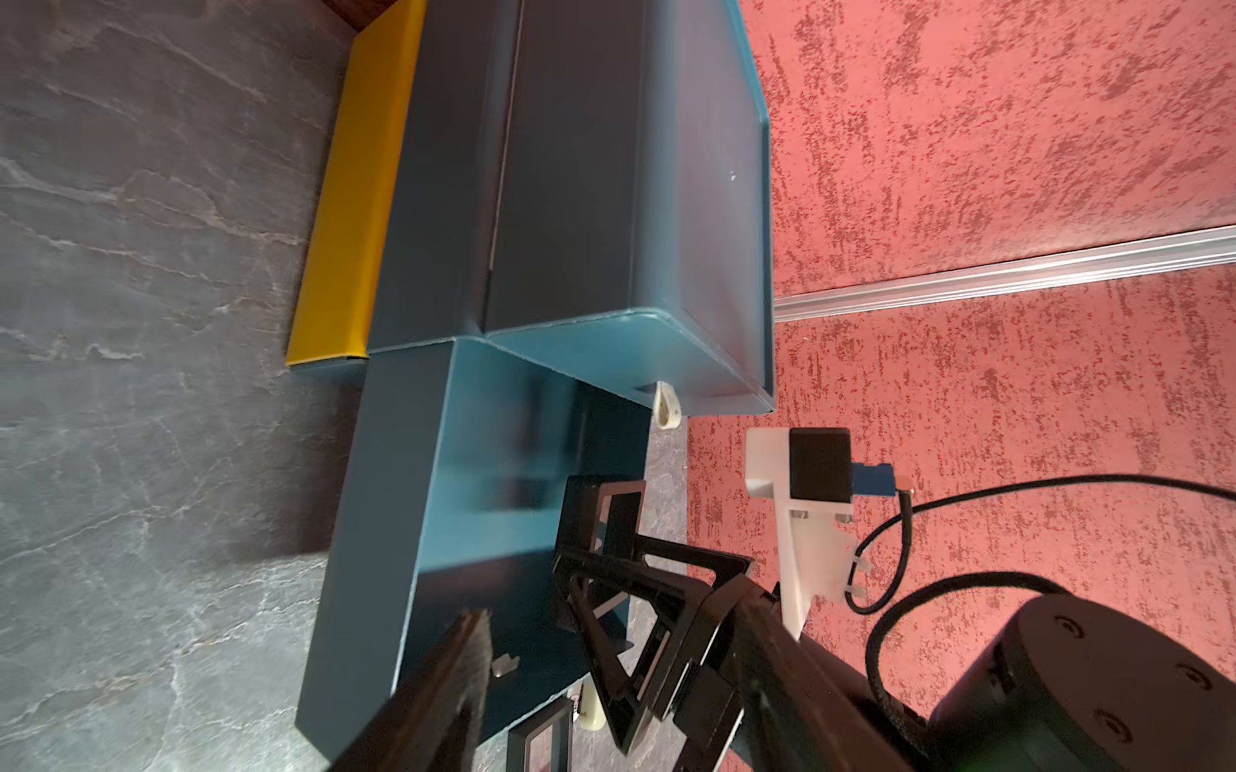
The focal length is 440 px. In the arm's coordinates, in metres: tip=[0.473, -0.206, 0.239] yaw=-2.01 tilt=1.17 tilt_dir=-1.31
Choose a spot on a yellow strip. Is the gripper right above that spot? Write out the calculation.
Yellow strip: at (332, 320)
Where the gripper would land: (194, 540)
Offset right in the image: about 0.022 m
Offset up in the image: about 0.099 m
Image right, in the arm's axes = (cos(yaw), sin(yaw)) = (cos(-2.01), sin(-2.01)) = (-0.425, -0.905)
Image up, in the arm's axes = (-sin(yaw), cos(yaw)) = (0.905, -0.425)
Move = offset right * image right + offset up * image up = 0.022 * (-0.425, -0.905) + 0.099 * (0.905, -0.425) = (0.080, -0.062) m
New position = tip + move = (0.473, -0.206) + (0.080, -0.062) = (0.553, -0.268) m
Distance to move = sqrt(0.080^2 + (-0.062)^2) = 0.101 m
Lined up (within 0.02 m)? 0.101 >= 0.02, so no
